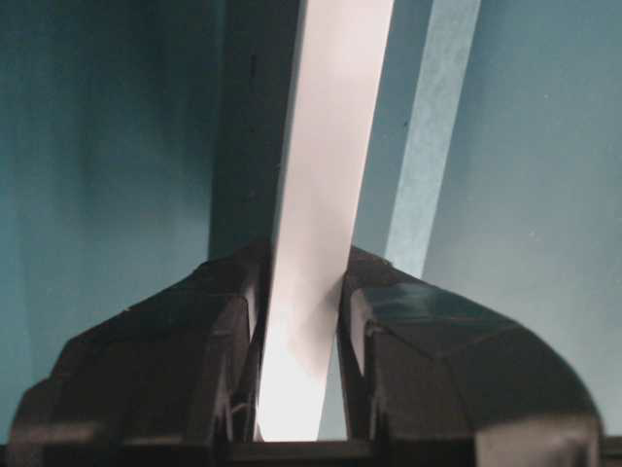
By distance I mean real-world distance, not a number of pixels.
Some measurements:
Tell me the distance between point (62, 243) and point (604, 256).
The distance separating point (62, 243) and point (604, 256) is roughly 15.1 cm.
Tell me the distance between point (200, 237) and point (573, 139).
The distance separating point (200, 237) and point (573, 139) is roughly 10.2 cm.
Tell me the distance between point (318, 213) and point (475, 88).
The distance separating point (318, 213) and point (475, 88) is roughly 6.3 cm.
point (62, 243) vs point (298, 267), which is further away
Of point (62, 243) and point (298, 267), the camera is farther from point (62, 243).
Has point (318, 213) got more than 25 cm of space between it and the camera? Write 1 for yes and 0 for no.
0
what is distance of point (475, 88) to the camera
Along the camera's viewing axis, point (475, 88) is 15.7 cm out.
